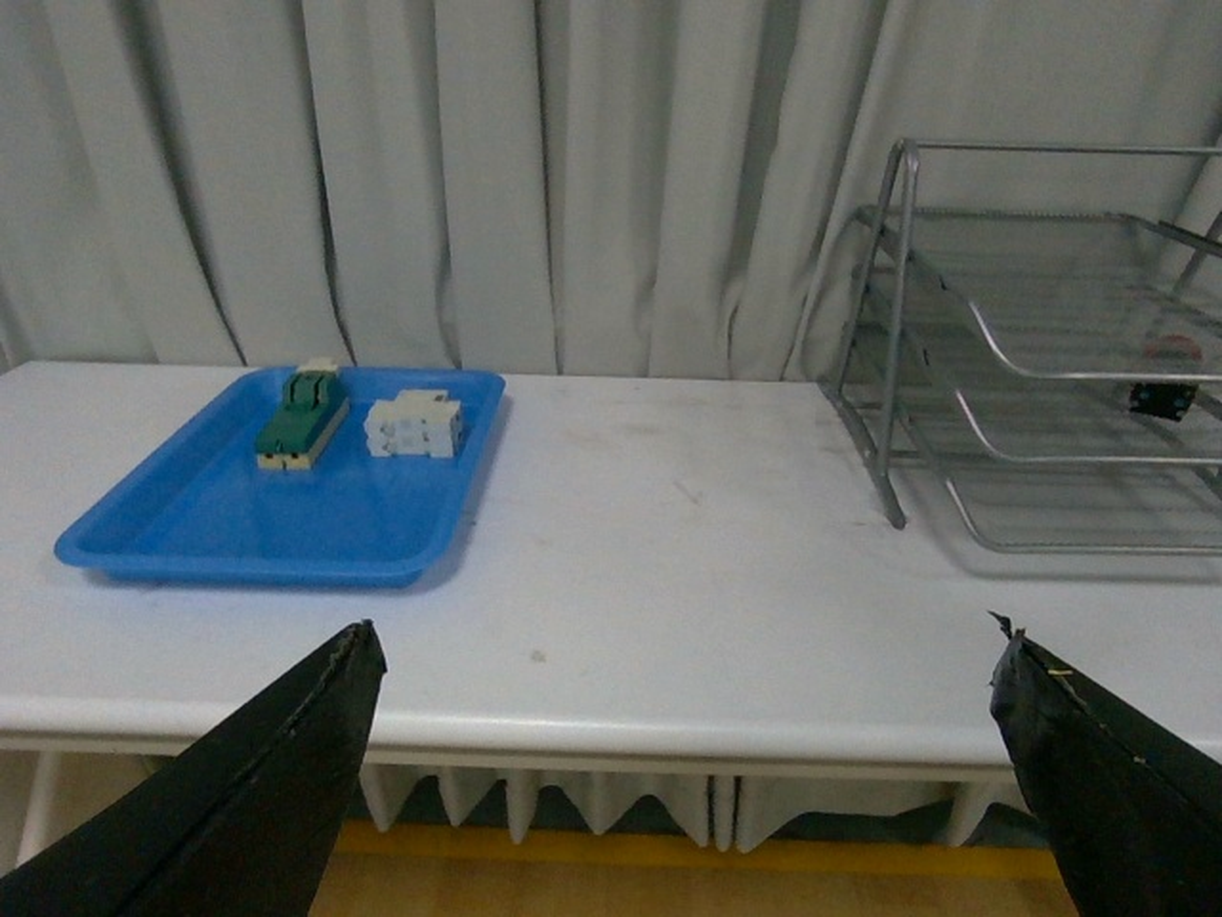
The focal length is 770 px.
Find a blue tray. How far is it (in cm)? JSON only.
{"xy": [197, 514], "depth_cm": 58.4}
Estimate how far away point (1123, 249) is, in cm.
66.6
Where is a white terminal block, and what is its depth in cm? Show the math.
Location: (422, 421)
Edges: (365, 424), (461, 424)
Size in pixels = 461 - 365 = 96 px
Actual size ≈ 8.1 cm
Distance = focal length * actual size / size in pixels = 770 * 8.1 / 96 = 65.0 cm
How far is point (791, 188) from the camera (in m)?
0.66
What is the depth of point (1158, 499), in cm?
62.1
